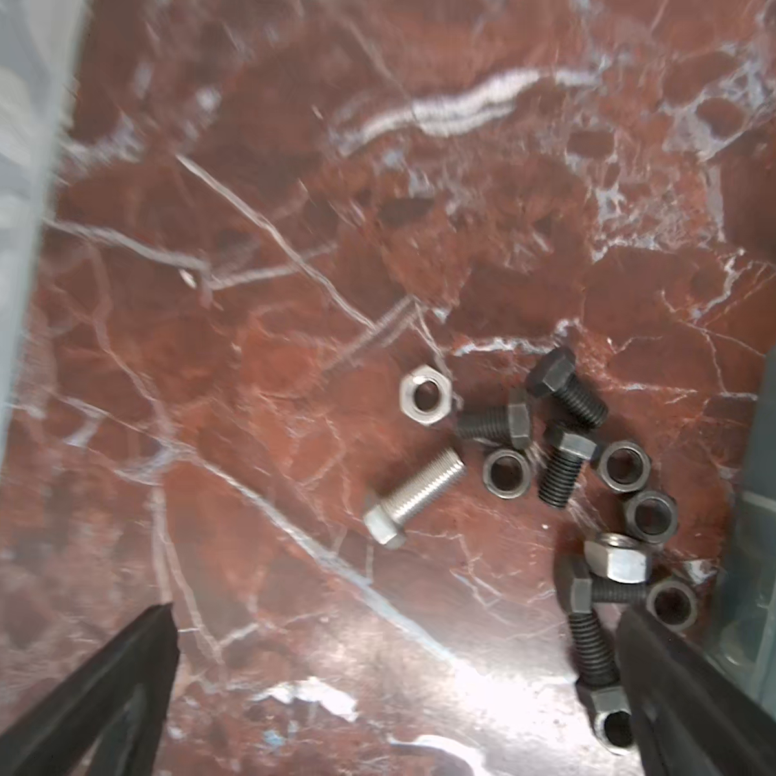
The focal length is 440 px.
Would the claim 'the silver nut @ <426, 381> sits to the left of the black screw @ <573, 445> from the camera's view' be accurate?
Yes.
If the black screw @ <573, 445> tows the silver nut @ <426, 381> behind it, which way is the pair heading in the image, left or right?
Right.
